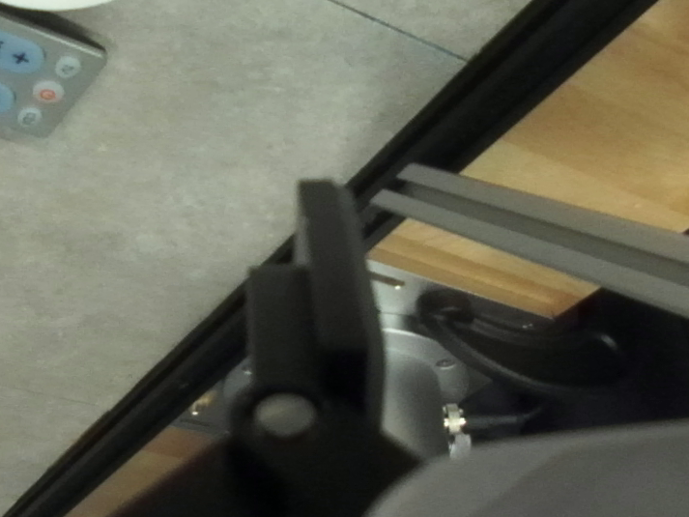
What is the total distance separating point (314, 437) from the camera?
0.108 meters

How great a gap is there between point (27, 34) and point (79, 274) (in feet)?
0.546

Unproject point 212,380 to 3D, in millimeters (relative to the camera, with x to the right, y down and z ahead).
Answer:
(-67, 61, 523)

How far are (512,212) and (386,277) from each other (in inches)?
5.81

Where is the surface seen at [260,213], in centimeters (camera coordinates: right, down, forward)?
(-3.6, -1.9, 43.5)

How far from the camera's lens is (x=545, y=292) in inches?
19.82

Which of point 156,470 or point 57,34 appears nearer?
point 57,34

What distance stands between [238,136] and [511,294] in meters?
0.167

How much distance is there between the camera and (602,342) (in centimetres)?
51.5

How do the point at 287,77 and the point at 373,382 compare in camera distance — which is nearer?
the point at 373,382

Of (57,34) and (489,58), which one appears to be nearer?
(57,34)

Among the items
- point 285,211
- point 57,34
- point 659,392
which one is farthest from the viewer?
point 659,392

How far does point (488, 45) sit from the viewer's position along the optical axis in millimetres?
366

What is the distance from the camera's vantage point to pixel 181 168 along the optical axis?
1.339 ft

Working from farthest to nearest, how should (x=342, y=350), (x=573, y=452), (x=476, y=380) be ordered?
(x=476, y=380)
(x=342, y=350)
(x=573, y=452)

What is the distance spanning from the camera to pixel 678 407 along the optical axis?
0.492m

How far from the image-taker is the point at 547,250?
314 mm

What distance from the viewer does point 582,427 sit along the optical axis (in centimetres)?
54.2

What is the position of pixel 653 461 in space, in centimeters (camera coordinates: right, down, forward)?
(2.5, 1.6, 8.7)

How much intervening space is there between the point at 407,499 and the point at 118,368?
1.537ft

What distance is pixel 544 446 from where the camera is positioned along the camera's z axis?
88 mm

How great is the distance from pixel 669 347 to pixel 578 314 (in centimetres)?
4.4
